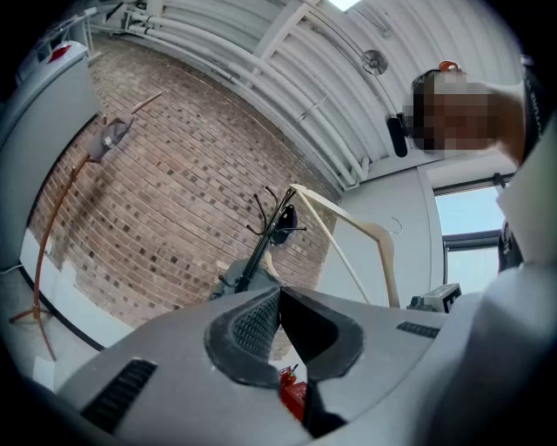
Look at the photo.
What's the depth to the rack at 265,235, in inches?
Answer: 29.9 in
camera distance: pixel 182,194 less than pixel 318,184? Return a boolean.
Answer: true
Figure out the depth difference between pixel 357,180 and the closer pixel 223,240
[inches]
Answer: 21.9 in
